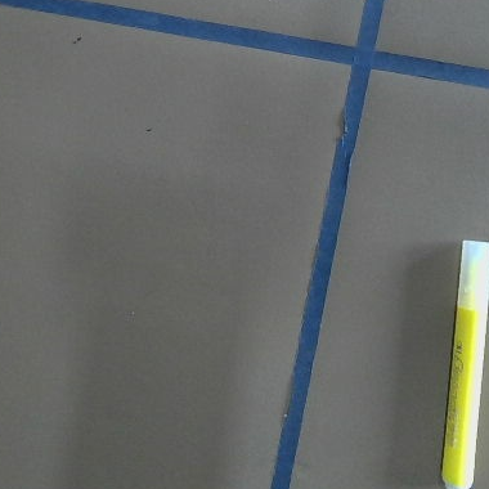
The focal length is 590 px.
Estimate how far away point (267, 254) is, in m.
0.330
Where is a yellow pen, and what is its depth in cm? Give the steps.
Location: (465, 369)
Endpoints: (450, 366), (481, 369)
Apparent size = √((481 - 450)² + (369 - 366)²) = 31 px
True size ≈ 1.6 cm
Distance = focal length · true size / apparent size = 590 · 1.6 / 31 = 30.5 cm
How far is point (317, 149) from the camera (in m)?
0.329
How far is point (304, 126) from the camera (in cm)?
32.9
